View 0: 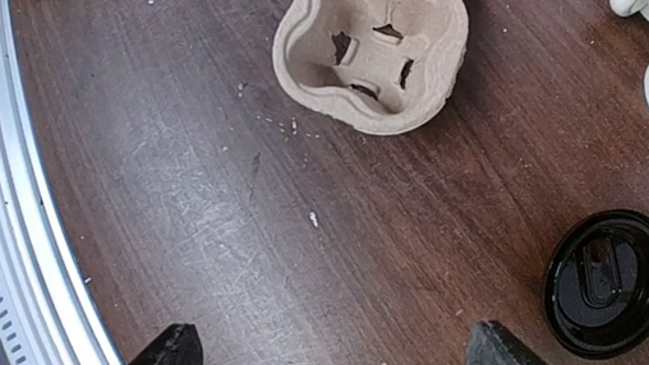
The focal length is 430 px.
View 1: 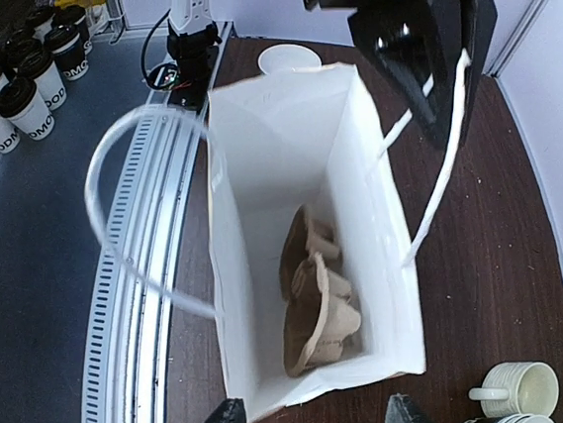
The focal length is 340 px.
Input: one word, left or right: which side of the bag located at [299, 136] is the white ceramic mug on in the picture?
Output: Right
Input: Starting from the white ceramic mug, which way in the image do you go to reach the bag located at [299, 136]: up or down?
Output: Up
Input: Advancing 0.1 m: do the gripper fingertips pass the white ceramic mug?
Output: Nope
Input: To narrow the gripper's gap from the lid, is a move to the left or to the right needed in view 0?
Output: Right
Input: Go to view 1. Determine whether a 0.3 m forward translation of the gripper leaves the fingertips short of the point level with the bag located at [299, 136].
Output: Nope
